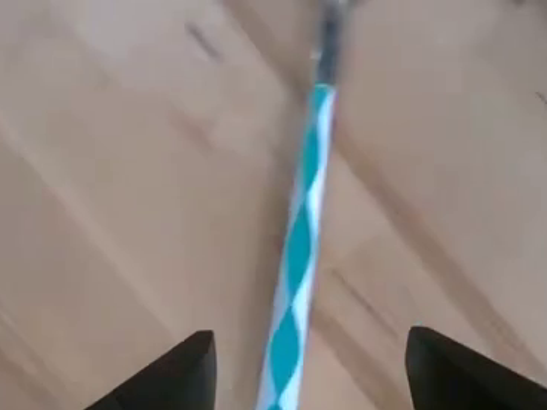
How do I reposition the tool tip sideways and up or down so it's aimed at the teal-striped straw? (in centimeters) Count left and up as positive.

[0.7, -4.8]

fingertips to the teal-striped straw, forward component along the approach axis only? (in centimeters)

4.4

